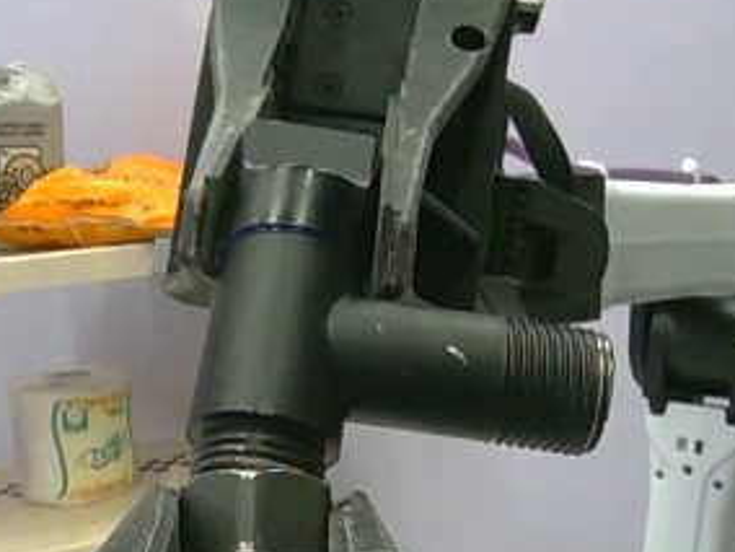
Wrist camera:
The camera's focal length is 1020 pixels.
depth check: the spot at (x=130, y=348) vs the spot at (x=231, y=325), which is farther -> The spot at (x=130, y=348).
Compute the depth difference, the spot at (x=568, y=465) minus the spot at (x=324, y=400). I need it in inches. -> 29.7 inches.
So how far away from us is the spot at (x=493, y=294) in this picture? I need it in inches. -> 14.1 inches.
Between the spot at (x=436, y=213) and the spot at (x=89, y=325), what's closest to the camera? -> The spot at (x=436, y=213).
Distance from the spot at (x=568, y=465) to the spot at (x=493, y=294)? I need it in inches. -> 23.0 inches.
Using depth, how far is the spot at (x=436, y=213) from the spot at (x=89, y=325)? I need it in inches. -> 33.0 inches.
